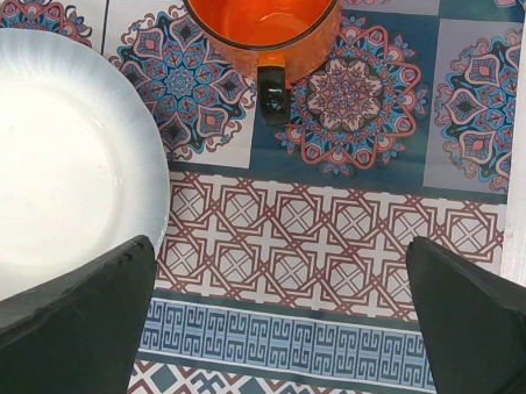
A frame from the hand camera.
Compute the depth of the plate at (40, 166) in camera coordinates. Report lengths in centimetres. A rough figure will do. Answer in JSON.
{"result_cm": 31}
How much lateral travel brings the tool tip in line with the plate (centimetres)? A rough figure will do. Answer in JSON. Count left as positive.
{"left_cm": 17}
